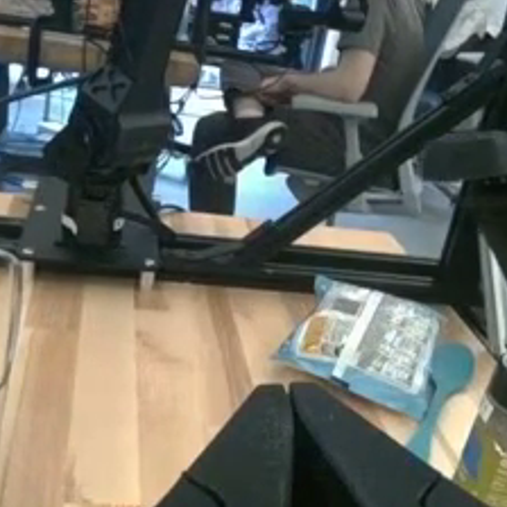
| width (the blue packet) | 9.9 centimetres |
| the blue packet z distance from camera | 55.9 centimetres |
